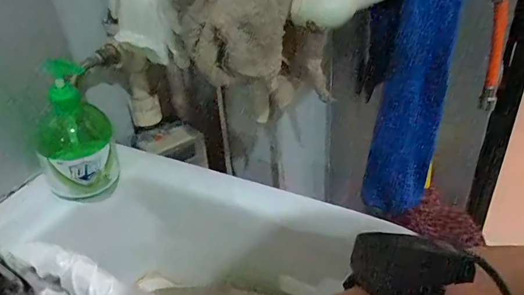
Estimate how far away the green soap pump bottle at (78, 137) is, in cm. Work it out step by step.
Opposite edges: (55, 59), (84, 198)
Physical size: about 16.1 cm
Size in the image = sqrt((84 - 55)^2 + (198 - 59)^2) = 142 px
Focal length: about 430 px
Distance from the camera = focal length * physical size / size in the image = 430 * 16.1 / 142 = 48.8 cm
